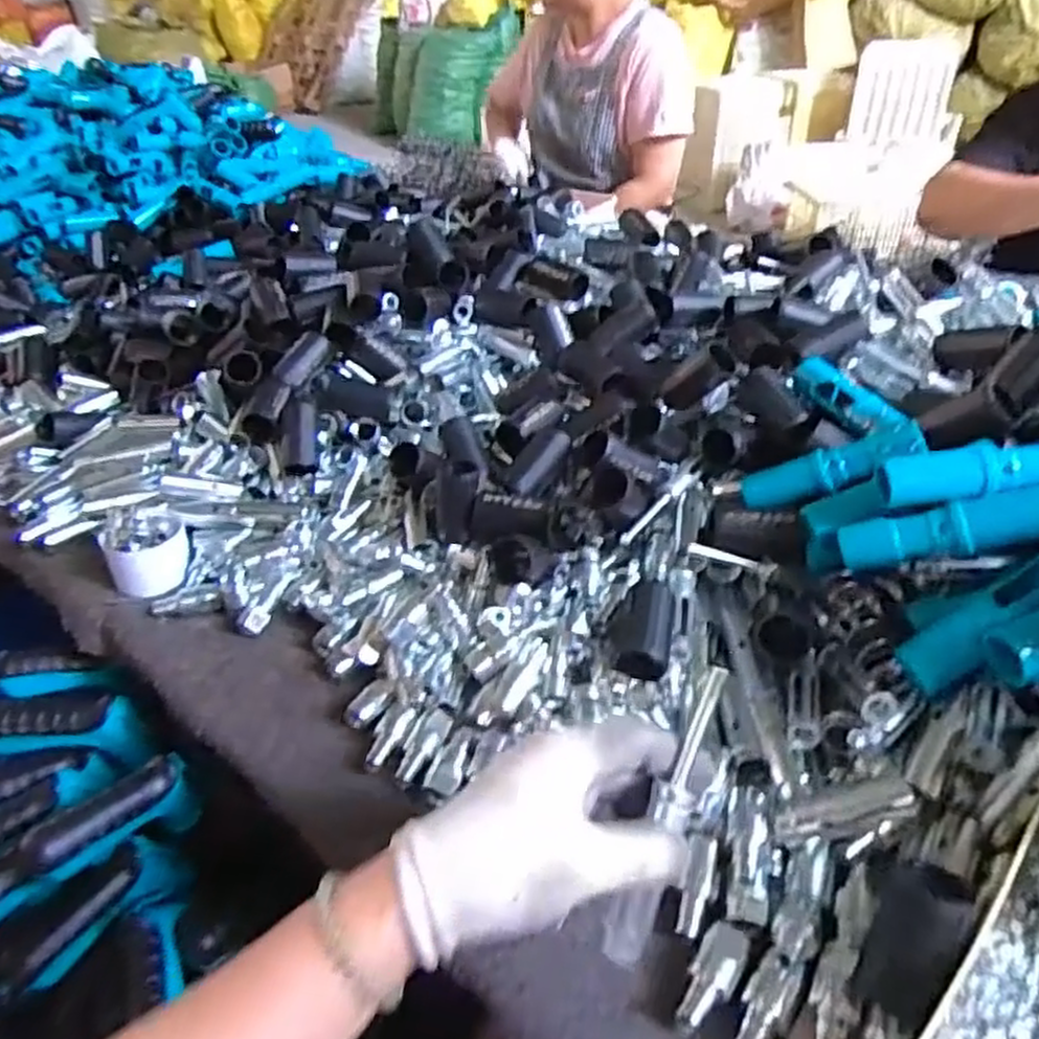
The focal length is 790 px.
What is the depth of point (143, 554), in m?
0.648
